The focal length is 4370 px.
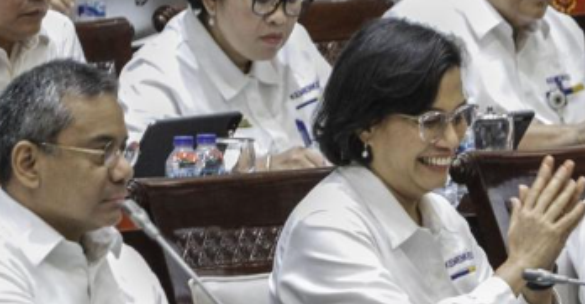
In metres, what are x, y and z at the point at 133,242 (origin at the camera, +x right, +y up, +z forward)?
(-0.29, -0.16, 7.93)

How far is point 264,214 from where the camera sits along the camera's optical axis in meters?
7.94

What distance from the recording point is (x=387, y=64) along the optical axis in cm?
744

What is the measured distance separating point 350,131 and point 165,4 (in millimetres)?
4903

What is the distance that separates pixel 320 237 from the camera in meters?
7.26

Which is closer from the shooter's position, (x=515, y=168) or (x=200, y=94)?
(x=515, y=168)

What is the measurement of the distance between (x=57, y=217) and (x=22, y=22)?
103 inches

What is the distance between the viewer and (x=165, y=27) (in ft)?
34.4

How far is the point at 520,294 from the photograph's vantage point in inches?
287

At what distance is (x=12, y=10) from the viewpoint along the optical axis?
959cm

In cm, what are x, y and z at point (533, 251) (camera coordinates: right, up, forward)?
(40, -17, 730)

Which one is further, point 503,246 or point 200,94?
point 200,94

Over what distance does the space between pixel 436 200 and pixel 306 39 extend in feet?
10.3

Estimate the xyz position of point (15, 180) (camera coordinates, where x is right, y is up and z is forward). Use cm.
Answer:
(-44, -5, 704)

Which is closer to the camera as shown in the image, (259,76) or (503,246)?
(503,246)

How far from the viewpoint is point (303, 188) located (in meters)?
7.98

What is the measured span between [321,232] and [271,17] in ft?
9.38

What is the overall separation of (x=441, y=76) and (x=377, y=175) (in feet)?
0.73

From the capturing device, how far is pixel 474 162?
26.3 feet

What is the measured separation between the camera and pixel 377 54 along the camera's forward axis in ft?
24.5

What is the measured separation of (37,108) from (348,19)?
4.74 m
